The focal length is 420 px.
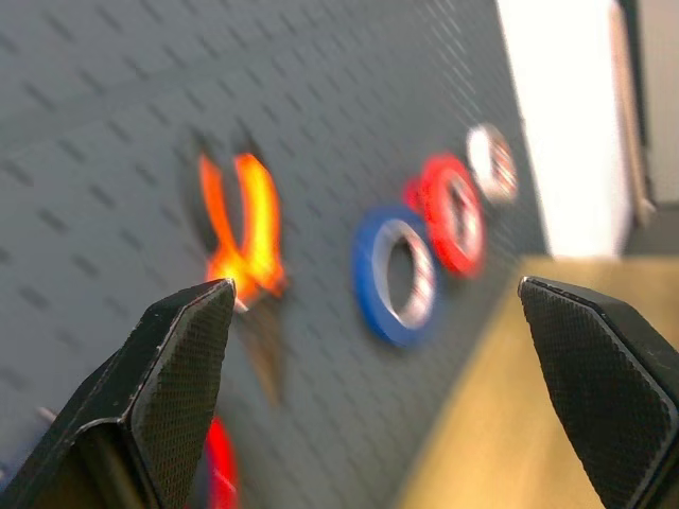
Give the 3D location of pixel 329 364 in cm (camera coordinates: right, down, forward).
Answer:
(-0.7, 8.4, 32.8)

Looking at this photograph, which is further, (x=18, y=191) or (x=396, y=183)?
(x=396, y=183)

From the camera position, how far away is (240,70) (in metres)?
0.28

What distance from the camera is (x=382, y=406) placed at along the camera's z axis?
38.7 cm

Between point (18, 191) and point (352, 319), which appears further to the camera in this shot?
point (352, 319)

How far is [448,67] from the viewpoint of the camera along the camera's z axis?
1.569 ft

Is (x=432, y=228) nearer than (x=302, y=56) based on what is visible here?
No

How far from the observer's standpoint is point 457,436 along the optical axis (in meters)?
0.42

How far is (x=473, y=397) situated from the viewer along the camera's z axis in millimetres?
445

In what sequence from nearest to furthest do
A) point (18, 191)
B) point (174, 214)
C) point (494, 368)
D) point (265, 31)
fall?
point (18, 191) → point (174, 214) → point (265, 31) → point (494, 368)

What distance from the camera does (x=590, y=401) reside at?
3.04 inches

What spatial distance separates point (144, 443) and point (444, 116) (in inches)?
18.58

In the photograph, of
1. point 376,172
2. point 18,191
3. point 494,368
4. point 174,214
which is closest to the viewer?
point 18,191

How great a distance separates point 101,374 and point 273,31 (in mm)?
295

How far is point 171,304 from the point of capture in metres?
0.08

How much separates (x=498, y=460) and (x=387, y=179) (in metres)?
0.28

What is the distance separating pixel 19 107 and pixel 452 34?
44.9 centimetres

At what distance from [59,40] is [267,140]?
0.12 metres

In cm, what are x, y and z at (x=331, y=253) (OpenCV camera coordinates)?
(-0.5, -0.2, 32.6)

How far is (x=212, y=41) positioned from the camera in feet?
0.86

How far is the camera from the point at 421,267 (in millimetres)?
398

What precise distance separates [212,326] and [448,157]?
0.43m

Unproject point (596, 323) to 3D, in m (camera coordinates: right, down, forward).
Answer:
(0.046, 0.012, 0.074)
